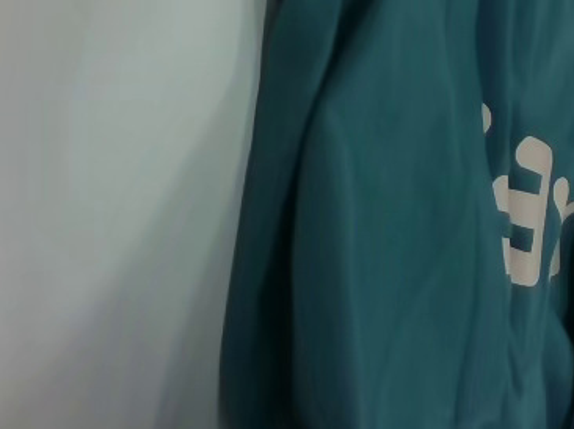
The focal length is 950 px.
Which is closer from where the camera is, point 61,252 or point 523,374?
point 61,252

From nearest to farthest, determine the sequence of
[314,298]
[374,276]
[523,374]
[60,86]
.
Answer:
[60,86], [314,298], [374,276], [523,374]

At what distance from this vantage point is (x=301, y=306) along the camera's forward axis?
0.212 metres

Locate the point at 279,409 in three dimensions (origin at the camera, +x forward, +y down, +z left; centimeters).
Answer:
(22.7, 4.6, 0.2)

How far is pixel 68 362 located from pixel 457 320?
0.510ft

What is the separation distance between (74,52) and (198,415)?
83mm

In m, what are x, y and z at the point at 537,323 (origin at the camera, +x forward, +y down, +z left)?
(0.370, 0.042, -0.096)

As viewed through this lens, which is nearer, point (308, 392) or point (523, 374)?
point (308, 392)

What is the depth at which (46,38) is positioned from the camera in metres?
0.165

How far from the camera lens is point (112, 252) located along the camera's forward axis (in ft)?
0.594

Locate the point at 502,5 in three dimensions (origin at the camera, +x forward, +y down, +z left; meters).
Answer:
(0.317, -0.070, -0.072)

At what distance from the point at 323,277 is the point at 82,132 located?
0.068m

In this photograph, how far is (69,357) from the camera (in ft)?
0.566

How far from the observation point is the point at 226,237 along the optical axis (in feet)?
0.700

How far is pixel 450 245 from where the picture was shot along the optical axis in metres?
0.289

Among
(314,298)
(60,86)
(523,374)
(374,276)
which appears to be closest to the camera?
(60,86)

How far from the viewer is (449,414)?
0.305m

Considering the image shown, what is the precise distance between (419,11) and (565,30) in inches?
7.03

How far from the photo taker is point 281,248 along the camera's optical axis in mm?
221

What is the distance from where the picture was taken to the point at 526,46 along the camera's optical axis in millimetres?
356

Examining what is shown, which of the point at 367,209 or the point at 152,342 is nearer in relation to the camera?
the point at 152,342

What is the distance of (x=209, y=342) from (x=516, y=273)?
0.165m

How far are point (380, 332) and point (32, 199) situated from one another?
0.128 metres
